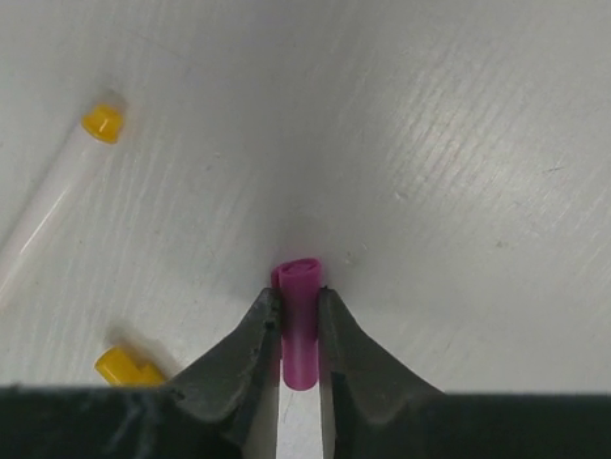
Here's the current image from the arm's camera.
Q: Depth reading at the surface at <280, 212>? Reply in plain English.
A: About 5.5in.
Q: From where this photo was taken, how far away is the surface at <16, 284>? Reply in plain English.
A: Roughly 5.9in.
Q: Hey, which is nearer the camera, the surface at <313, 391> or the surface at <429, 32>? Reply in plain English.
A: The surface at <429, 32> is nearer.
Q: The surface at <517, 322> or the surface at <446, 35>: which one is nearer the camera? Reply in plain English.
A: The surface at <446, 35>, by the look of it.
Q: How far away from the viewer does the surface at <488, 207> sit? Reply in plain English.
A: Approximately 5.4in.
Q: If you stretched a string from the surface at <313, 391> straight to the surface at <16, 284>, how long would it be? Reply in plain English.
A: My estimate is 3.8in.
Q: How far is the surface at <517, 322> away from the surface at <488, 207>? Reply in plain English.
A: Looks like 1.6in.
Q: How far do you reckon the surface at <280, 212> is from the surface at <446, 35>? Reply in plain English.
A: Estimated: 2.4in.
